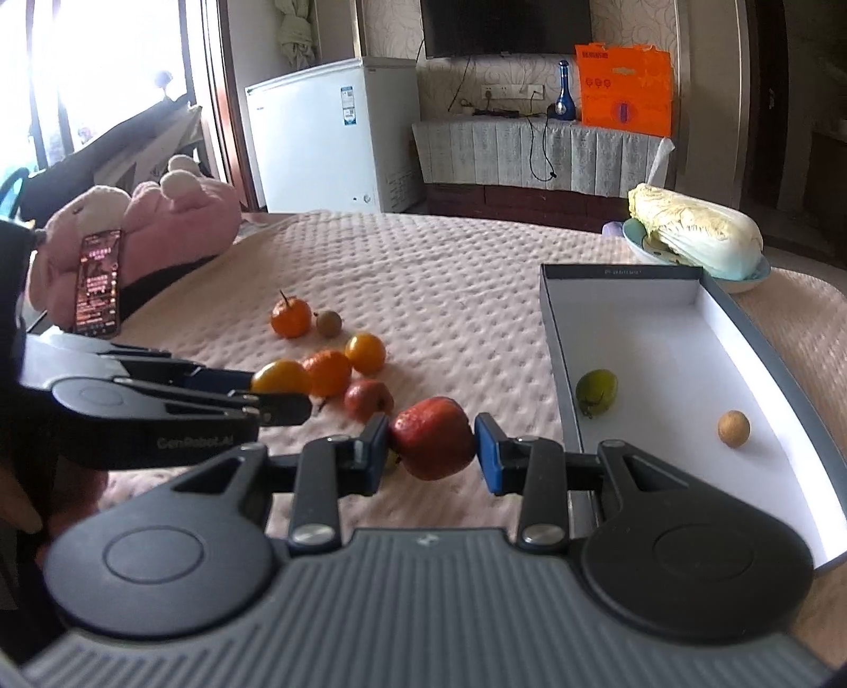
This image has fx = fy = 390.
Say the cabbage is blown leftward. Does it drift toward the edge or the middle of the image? The middle
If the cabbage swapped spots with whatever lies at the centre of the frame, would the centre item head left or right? Right
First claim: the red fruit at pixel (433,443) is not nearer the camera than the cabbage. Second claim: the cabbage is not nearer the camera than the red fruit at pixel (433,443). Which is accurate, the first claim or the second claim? The second claim
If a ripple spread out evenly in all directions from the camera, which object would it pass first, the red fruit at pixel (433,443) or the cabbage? The red fruit
